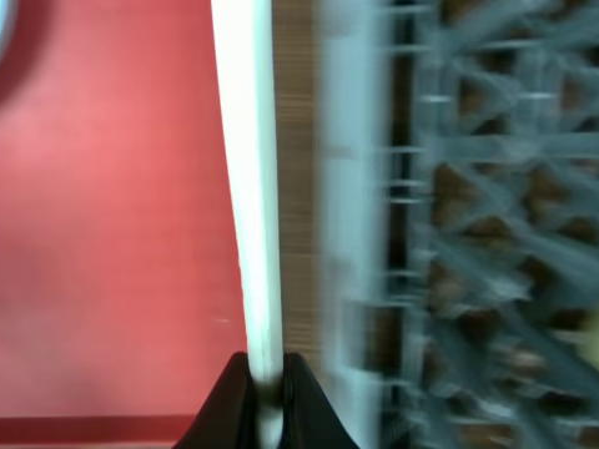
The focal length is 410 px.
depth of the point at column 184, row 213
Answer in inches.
9.8in.
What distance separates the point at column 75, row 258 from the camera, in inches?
10.0in.
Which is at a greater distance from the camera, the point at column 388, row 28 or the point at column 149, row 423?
The point at column 149, row 423.
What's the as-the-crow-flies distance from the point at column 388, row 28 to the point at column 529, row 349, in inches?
7.7in.
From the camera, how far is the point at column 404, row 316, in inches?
9.9in.
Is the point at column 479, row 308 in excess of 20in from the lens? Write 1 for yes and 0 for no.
0
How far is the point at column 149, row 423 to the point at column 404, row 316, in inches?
7.5in.
